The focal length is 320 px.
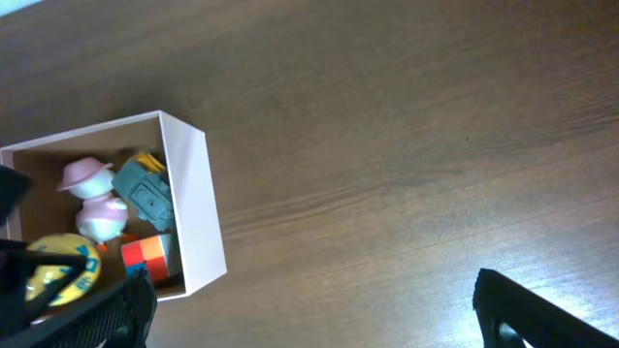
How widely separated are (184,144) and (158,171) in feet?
0.142

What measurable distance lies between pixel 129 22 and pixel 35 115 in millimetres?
193

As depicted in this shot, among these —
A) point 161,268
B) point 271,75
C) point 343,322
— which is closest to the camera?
point 161,268

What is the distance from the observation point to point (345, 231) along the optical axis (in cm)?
39.1

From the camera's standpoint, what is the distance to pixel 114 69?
44.5 cm

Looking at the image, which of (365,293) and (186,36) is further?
(186,36)

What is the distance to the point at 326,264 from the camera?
39.0 cm

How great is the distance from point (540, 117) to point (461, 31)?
14.4 cm

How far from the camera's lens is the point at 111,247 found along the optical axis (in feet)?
1.368

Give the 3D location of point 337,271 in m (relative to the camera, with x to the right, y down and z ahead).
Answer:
(0.034, 0.121, 0.387)

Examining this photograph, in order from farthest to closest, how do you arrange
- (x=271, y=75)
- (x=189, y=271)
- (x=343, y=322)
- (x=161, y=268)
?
(x=271, y=75) > (x=343, y=322) > (x=161, y=268) > (x=189, y=271)

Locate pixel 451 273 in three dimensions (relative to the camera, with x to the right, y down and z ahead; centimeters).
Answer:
(16.9, 11.9, 37.4)

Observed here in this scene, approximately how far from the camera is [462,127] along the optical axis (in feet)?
1.275

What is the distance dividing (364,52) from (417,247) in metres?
0.256

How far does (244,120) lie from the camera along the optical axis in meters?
0.418

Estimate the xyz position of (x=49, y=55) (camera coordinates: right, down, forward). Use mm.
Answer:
(-385, -175, 458)

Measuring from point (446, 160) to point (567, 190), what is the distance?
5.54 inches

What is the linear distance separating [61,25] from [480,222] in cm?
64.4

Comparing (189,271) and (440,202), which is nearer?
(189,271)

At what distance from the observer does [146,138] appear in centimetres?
38.2

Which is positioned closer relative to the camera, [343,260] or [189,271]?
[189,271]

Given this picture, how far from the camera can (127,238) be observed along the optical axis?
403 mm

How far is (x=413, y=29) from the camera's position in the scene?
407 mm
